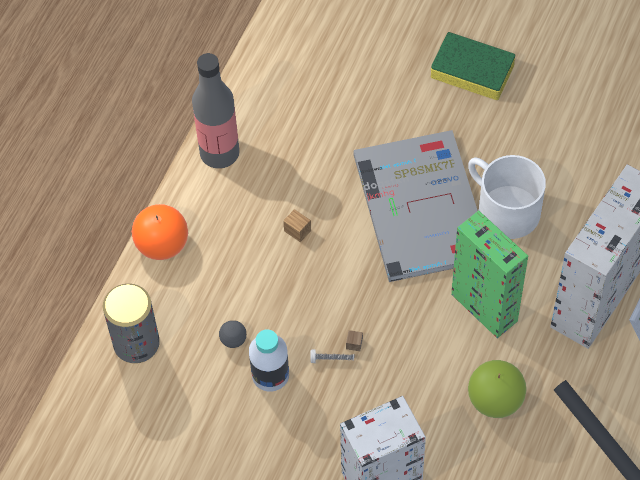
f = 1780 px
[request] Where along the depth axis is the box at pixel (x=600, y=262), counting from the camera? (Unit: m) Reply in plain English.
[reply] Estimated at 2.32 m.
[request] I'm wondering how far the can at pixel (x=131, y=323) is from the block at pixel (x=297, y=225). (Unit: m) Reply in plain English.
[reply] That's roughly 0.31 m.
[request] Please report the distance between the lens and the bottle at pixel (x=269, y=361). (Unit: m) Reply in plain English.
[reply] I'd say 2.41 m.
